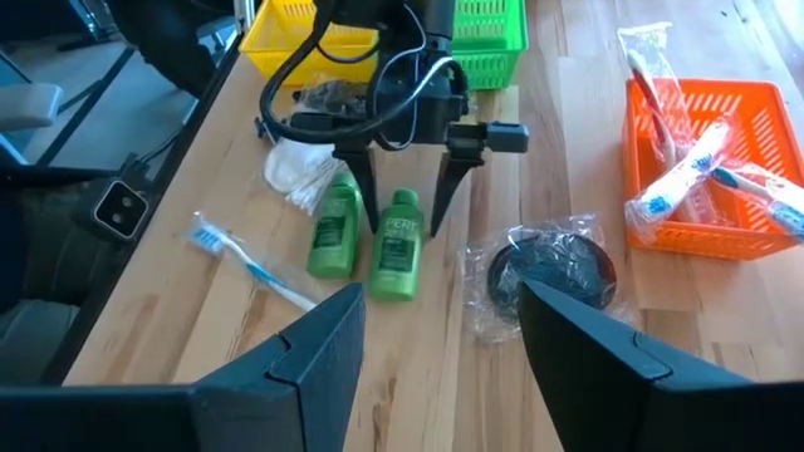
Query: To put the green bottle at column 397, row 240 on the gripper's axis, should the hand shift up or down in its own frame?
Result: It's down.
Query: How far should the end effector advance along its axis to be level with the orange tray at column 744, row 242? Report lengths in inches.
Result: Roughly 6 in.
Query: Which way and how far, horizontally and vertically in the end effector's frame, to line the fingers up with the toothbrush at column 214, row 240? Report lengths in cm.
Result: Aligning the claw with the toothbrush at column 214, row 240 in the gripper frame takes 19 cm to the left and 8 cm down.
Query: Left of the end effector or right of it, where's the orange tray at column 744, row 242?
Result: Right.
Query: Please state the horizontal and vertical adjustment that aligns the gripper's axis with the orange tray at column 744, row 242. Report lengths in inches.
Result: It's 9 in to the right and 2 in down.
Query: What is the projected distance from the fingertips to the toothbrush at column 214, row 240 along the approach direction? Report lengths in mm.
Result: 238 mm.
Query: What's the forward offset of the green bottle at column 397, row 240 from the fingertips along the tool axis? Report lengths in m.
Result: Roughly 0.21 m ahead of the tips.
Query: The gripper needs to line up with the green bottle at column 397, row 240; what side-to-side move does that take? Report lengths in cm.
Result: Just about 2 cm to the left.
